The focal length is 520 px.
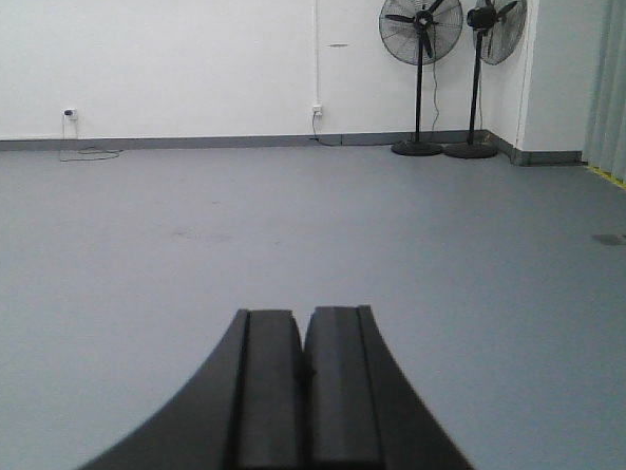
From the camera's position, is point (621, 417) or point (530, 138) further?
point (530, 138)

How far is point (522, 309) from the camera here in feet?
6.17

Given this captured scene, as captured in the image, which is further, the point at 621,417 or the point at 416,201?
the point at 416,201

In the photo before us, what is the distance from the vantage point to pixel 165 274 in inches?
86.28

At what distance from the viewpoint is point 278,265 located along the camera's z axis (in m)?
2.24

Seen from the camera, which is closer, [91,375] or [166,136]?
[91,375]

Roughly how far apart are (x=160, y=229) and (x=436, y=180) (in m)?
1.72

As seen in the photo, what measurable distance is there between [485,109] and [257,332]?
427.9 cm

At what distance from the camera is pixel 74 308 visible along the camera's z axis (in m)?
1.94

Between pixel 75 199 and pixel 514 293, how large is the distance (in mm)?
2516

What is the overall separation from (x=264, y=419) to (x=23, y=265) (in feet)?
8.35

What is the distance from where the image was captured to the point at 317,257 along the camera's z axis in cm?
231.2

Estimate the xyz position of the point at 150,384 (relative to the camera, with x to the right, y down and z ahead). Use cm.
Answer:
(-47.1, 43.3, 153.3)

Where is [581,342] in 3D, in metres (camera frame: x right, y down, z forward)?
(0.841, 0.337, 1.695)

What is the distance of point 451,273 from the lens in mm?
2154

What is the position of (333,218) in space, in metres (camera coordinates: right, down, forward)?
(0.105, -0.090, 2.755)

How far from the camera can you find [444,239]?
2.47 m

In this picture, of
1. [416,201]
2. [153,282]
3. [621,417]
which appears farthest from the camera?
[416,201]

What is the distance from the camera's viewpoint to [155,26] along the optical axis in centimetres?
397.6

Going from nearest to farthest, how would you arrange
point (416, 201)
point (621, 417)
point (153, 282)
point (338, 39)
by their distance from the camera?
point (621, 417) → point (153, 282) → point (416, 201) → point (338, 39)

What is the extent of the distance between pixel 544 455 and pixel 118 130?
3.96 m

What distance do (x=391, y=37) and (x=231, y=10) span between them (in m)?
1.23

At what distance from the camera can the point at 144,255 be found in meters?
2.37
